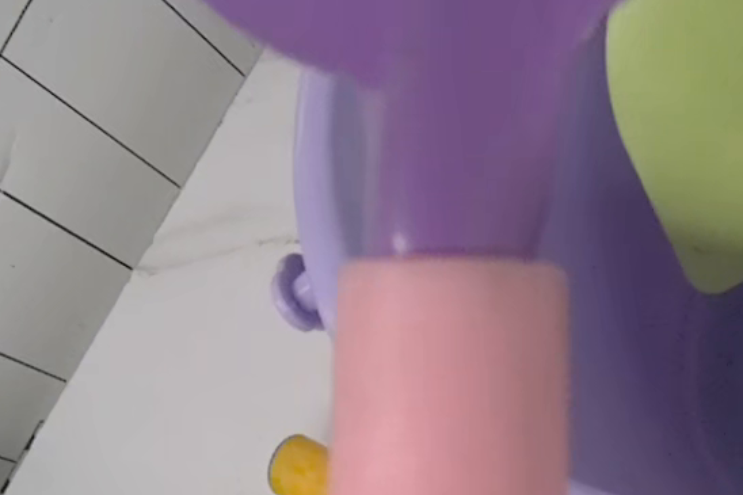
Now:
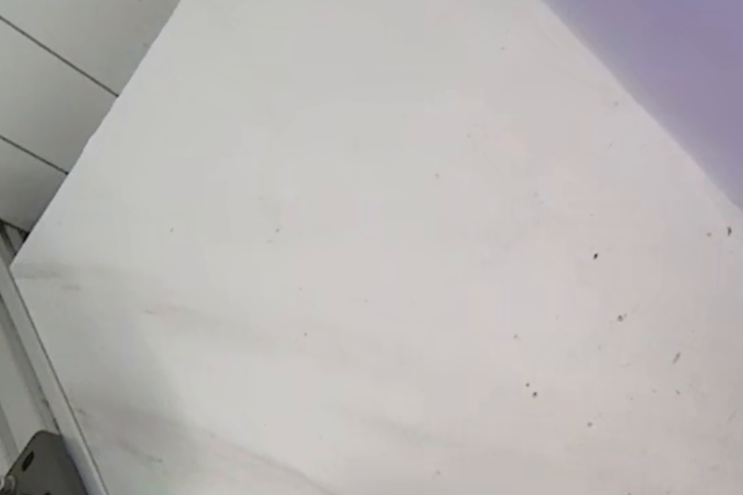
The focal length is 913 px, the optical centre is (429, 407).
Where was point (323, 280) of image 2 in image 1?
out of view
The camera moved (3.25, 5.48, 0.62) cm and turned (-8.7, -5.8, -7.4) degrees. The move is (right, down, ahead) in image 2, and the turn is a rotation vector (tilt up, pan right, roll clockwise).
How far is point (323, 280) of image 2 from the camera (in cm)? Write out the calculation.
Same point in image 1: out of view, so can't triangulate
Depth ≈ 38.4 cm
